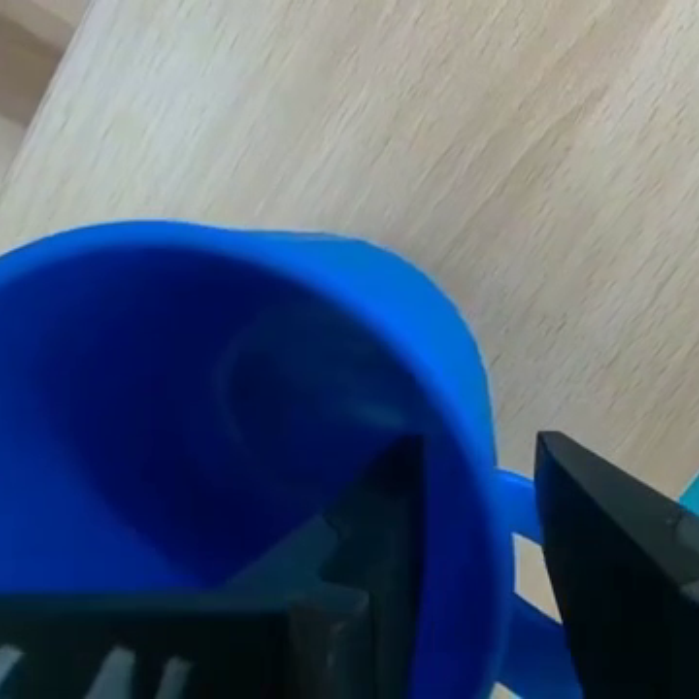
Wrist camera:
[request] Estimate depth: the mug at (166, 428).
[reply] Approximately 5.2 inches.
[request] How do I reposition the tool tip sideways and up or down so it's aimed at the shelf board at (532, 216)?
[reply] The move is 0.6 inches right and 1.2 inches up.
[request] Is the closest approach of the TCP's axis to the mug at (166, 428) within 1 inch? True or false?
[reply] false
